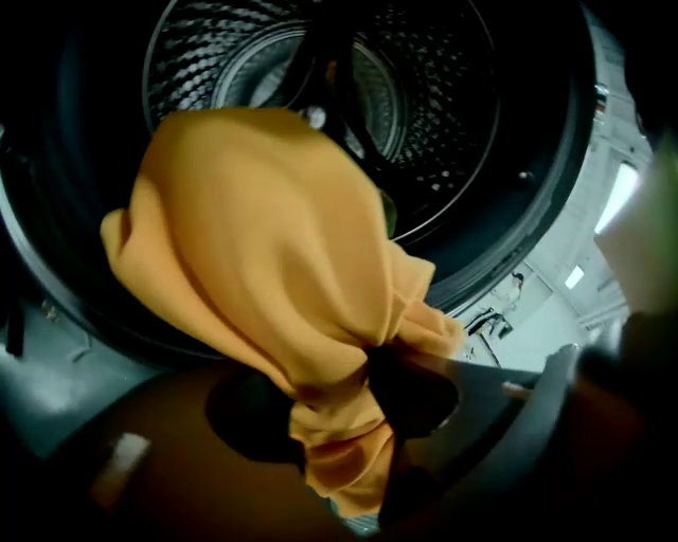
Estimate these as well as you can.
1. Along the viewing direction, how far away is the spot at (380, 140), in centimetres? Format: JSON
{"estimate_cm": 38.7}
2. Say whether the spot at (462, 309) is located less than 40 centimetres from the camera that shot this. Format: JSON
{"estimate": true}
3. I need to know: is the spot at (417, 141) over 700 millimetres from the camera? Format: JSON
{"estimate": false}
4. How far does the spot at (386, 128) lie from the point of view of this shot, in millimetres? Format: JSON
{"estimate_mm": 366}
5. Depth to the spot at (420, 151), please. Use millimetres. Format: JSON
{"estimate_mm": 314}
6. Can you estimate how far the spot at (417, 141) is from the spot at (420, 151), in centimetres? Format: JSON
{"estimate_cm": 3.8}
